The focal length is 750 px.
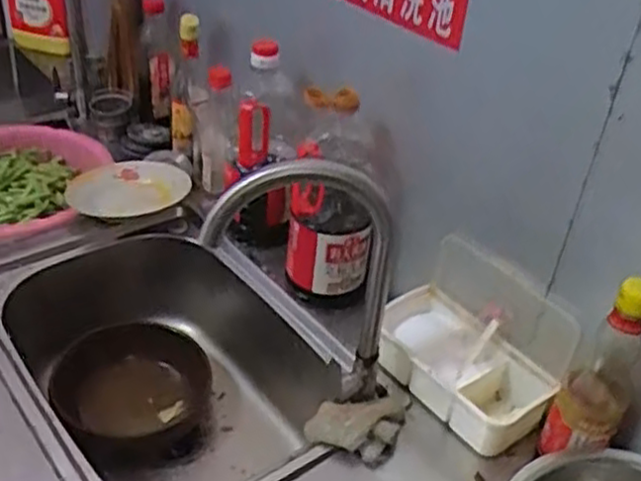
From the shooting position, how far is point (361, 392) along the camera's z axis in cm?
89.9

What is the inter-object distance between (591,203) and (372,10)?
345 millimetres

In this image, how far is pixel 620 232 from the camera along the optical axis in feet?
2.558

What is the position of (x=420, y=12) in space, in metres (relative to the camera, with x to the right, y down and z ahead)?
(0.111, -0.253, 0.835)

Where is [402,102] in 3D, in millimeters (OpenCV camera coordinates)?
(99, -167, 907)

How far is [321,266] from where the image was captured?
3.277 ft

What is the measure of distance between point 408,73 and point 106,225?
1.741ft

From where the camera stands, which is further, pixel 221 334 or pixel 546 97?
pixel 221 334

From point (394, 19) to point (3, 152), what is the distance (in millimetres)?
803

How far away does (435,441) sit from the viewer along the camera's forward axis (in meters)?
0.854

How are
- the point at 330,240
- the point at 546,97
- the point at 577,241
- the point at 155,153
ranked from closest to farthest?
the point at 577,241 → the point at 546,97 → the point at 330,240 → the point at 155,153

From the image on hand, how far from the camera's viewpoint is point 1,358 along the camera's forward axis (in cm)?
95.7

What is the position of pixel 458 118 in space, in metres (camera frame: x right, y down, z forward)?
(0.167, -0.148, 0.907)

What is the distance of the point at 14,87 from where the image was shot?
62.70 inches

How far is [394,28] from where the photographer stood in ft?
2.885

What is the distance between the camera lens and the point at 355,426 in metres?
0.842

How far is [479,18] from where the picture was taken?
80.6 centimetres

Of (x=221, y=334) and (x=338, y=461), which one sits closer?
(x=338, y=461)

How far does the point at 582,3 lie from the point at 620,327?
351 millimetres

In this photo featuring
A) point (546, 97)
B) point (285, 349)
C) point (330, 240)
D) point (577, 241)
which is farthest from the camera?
point (285, 349)

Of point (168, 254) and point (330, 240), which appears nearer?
point (330, 240)

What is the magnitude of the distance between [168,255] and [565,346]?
2.042 feet

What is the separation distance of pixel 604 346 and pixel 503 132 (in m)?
0.295
